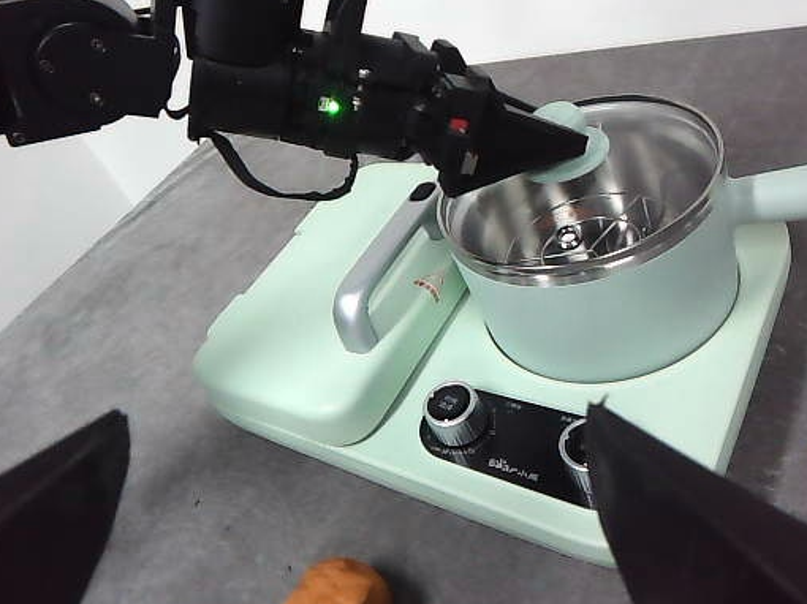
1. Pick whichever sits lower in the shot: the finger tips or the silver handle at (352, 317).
The finger tips.
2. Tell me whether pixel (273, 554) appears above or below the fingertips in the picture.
Below.
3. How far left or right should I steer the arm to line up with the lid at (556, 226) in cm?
right 11.3
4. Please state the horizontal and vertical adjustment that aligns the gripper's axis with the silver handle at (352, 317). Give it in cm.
left 0.3, down 12.3
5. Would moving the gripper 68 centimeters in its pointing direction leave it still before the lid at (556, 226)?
No.
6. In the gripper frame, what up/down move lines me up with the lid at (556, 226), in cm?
down 5.6
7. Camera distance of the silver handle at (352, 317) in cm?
44.7
